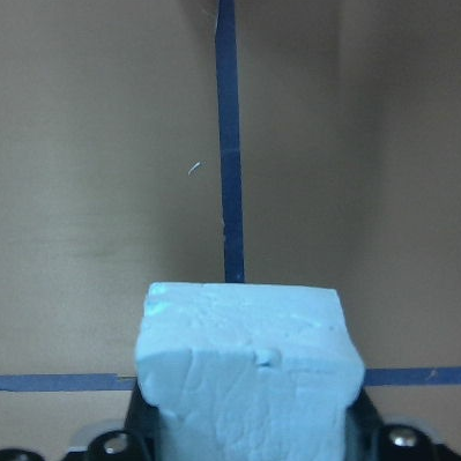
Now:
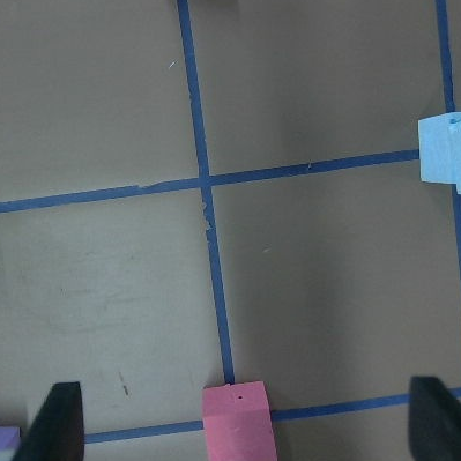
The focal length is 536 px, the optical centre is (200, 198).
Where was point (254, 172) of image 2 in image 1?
hidden
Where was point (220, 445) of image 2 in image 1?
out of view
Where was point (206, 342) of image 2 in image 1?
out of view
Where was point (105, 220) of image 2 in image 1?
[56, 424]
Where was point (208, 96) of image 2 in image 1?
[259, 231]
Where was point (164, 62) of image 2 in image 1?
[181, 161]
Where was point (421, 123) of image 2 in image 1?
out of view
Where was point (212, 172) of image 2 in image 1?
hidden
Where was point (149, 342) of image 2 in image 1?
out of view
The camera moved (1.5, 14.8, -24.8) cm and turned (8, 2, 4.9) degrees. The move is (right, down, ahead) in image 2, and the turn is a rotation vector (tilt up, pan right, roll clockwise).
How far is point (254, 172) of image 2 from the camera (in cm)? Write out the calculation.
Match in image 1: hidden, so can't triangulate
Depth by eye ≈ 51.3 cm
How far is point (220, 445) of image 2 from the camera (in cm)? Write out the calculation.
Match in image 1: out of view, so can't triangulate
Depth by eye ≈ 46.7 cm
